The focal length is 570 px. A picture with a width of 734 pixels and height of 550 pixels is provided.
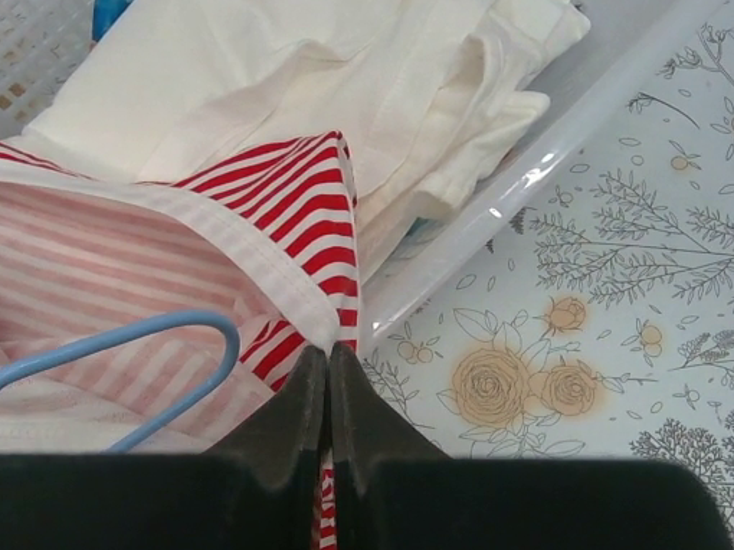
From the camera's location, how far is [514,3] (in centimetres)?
28.9

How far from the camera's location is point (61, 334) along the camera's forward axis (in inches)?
8.37

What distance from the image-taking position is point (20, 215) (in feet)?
0.694

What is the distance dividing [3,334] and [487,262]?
0.769ft

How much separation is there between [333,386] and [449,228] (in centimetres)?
11.5

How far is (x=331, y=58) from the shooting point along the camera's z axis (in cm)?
27.6

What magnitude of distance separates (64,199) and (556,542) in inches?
8.83

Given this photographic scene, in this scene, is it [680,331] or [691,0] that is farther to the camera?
[680,331]

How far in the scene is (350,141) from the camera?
26.6cm

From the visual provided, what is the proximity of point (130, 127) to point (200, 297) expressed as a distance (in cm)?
13.0

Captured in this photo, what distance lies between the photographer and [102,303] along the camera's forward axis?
21.1 centimetres

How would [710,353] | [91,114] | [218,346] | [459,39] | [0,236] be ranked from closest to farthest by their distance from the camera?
[218,346], [0,236], [459,39], [91,114], [710,353]

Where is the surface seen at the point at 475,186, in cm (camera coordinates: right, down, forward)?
(4.3, -3.5, 23.1)

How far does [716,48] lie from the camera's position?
0.334m

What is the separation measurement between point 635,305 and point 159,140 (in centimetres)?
26.4

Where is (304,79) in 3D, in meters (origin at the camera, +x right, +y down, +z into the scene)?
(-0.031, -0.096, 0.279)

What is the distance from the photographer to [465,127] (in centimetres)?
23.8

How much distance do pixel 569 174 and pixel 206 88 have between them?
7.99 inches

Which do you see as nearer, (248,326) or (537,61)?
(248,326)

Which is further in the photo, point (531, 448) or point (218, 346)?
point (531, 448)

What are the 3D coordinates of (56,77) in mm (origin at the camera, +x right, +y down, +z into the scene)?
(-175, -112, 310)

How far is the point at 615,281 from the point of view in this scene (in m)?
0.312

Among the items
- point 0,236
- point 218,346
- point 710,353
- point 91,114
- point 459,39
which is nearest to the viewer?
point 218,346
